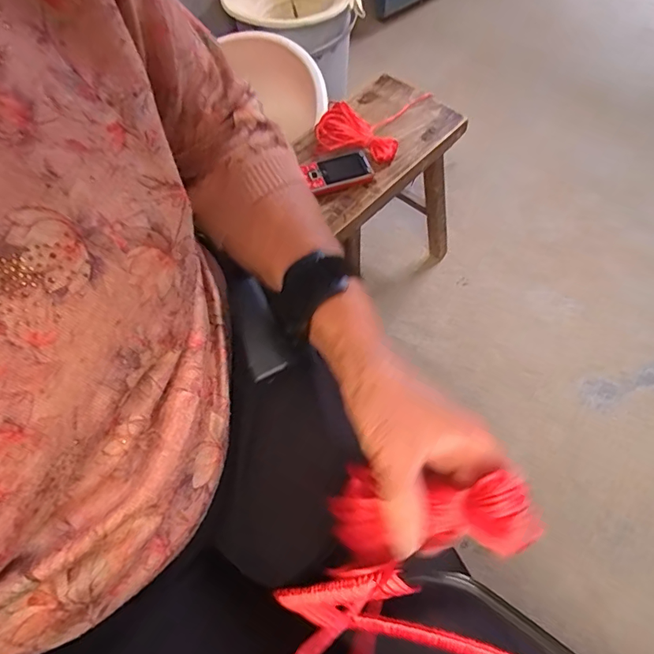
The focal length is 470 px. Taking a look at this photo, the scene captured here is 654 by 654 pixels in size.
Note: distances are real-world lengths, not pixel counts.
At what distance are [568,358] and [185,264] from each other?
0.86 m

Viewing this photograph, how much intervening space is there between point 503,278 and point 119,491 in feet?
3.08

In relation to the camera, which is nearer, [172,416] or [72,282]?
[72,282]

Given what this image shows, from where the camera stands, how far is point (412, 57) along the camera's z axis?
168.5cm

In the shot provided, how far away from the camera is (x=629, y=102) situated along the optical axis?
1.47 meters

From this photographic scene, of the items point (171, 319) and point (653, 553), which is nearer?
point (171, 319)

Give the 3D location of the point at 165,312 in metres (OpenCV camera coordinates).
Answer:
(-0.083, -0.007, 0.245)

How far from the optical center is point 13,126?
0.612 feet

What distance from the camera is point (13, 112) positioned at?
18.7 cm

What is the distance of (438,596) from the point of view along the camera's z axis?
333 millimetres

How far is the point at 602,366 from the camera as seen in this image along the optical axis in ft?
2.92

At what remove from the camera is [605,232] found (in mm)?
1068

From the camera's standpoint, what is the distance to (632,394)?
85.6cm

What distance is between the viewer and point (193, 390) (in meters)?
0.27

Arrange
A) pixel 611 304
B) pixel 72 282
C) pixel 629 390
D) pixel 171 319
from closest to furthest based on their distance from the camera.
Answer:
pixel 72 282, pixel 171 319, pixel 629 390, pixel 611 304

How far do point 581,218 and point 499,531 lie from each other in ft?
3.43

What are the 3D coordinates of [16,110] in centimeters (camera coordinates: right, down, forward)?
(-11.8, -8.2, 18.7)

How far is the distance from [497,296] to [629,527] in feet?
1.62

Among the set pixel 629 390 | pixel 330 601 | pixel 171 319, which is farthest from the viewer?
pixel 629 390

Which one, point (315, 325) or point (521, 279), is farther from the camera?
point (521, 279)

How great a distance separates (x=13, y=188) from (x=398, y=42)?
179.0 centimetres

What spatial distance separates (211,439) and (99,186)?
16.0cm

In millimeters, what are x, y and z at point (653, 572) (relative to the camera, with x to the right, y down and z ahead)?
(519, 390, 699)
